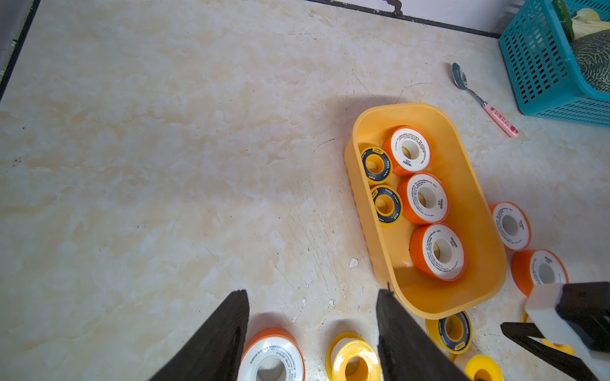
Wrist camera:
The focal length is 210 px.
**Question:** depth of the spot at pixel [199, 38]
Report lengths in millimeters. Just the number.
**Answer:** 333

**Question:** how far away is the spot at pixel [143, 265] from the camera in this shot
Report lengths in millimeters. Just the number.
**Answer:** 241

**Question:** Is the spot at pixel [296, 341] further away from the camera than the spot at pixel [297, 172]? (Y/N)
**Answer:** N.

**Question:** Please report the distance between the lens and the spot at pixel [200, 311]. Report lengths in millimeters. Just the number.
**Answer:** 240

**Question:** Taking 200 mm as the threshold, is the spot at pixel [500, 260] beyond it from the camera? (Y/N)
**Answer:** Y.

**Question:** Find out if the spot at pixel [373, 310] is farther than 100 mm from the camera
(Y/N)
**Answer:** Y.

